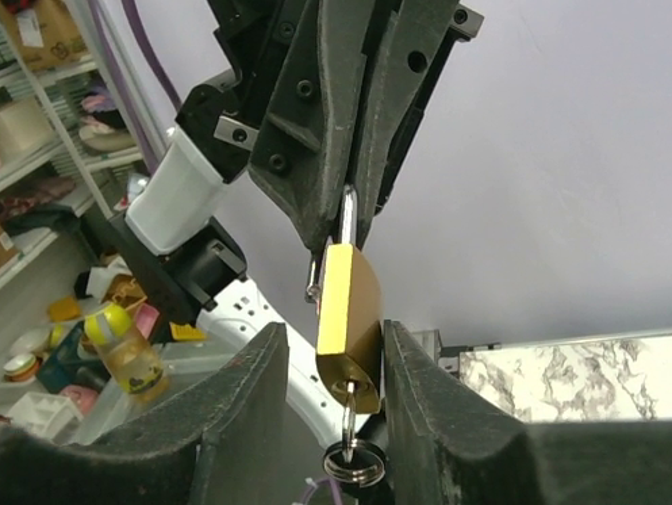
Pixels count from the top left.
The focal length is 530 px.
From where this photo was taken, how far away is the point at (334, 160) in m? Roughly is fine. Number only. 0.16
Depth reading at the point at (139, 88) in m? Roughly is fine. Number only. 0.67
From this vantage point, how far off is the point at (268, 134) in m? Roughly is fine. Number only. 0.21
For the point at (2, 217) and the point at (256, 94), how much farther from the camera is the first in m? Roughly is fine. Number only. 2.12
